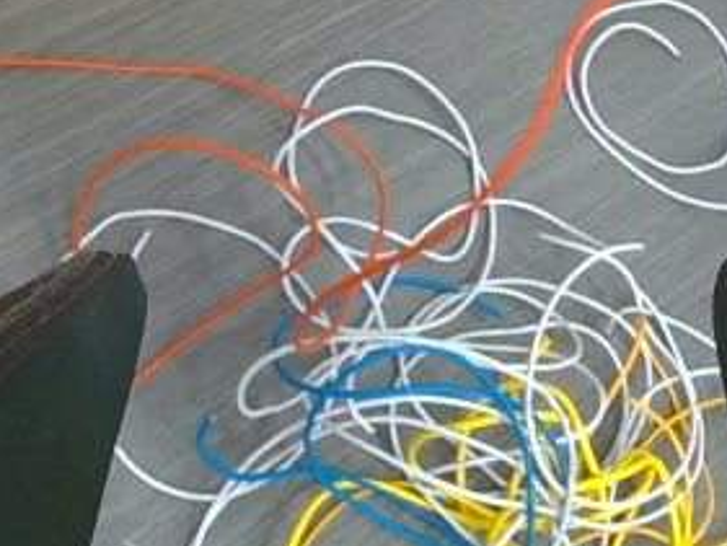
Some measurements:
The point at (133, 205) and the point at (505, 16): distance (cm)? 14.8 centimeters
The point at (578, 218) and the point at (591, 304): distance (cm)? 3.0 centimeters
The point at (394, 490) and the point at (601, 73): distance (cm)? 16.7 centimeters
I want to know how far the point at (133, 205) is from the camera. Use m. 0.305 meters
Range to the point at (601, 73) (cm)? 36.7 centimeters
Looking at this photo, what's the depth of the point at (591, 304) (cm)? 35.2 centimeters
